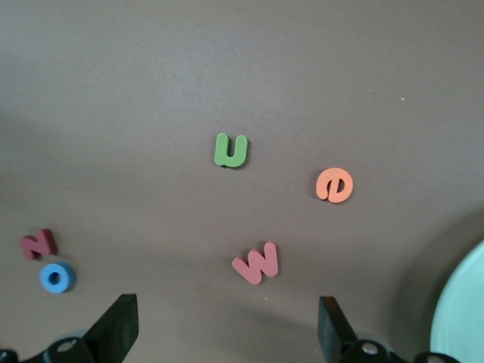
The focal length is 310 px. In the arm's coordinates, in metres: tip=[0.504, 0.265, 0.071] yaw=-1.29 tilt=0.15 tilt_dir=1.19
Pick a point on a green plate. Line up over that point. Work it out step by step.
Green plate: at (468, 325)
Spot straight below the gripper: (247, 267)
Gap right in the image ≈ 0.158 m
Gap up in the image ≈ -0.039 m
Image right, in the arm's axes = (cos(yaw), sin(yaw)) = (cos(-1.29), sin(-1.29)) = (0.277, -0.961)
Image up, in the arm's axes = (-sin(yaw), cos(yaw)) = (0.961, 0.277)
Move = gap right × image right + gap up × image up = 0.158 × (0.277, -0.961) + (-0.039) × (0.961, 0.277) = (0.006, -0.163) m
Target = tip + move = (0.504, 0.265) + (0.006, -0.163) = (0.510, 0.102) m
Length of the move = √(0.006² + (-0.163)²) = 0.163 m
Lined up already (within 0.02 m)? 0.163 ≥ 0.02, so no
